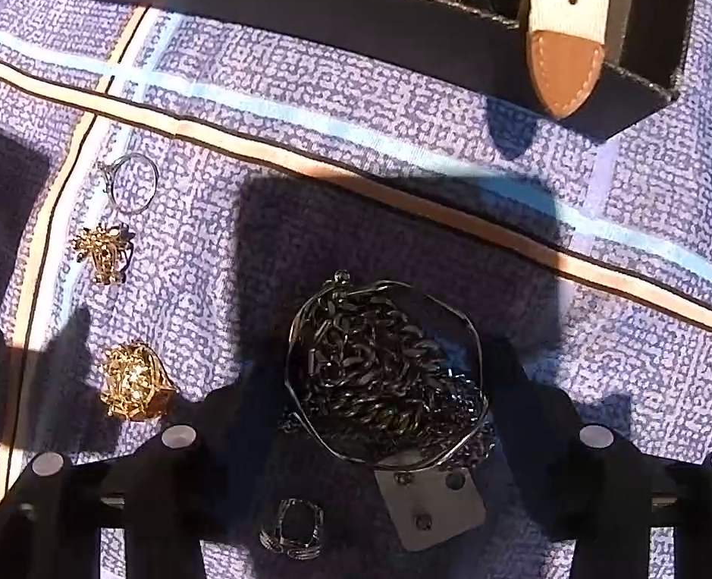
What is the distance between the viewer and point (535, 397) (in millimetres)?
92

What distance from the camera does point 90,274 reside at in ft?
0.439

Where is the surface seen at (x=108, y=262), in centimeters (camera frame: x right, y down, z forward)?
(-7.8, -0.6, 13.3)

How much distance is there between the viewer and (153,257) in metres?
0.132

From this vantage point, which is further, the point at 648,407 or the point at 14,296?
the point at 14,296

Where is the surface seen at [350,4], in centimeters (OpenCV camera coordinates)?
(-0.2, -6.7, 9.6)

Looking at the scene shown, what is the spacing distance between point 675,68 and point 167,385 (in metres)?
0.157

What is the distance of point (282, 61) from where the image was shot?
128mm

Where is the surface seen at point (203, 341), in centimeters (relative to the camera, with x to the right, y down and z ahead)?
(-4.4, 1.6, 13.0)

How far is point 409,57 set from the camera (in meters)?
0.115

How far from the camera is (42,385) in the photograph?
13.5cm

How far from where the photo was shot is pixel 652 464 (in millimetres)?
72

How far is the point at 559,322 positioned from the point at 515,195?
0.121ft

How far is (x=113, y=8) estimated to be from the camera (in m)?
0.137

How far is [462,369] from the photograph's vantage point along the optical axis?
0.402ft

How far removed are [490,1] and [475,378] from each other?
10.7 cm

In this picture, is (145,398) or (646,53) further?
(145,398)

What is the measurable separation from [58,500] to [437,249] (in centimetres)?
10.6

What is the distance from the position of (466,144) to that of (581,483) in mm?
91

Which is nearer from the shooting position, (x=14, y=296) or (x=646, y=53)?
(x=646, y=53)

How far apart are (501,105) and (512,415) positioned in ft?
0.277
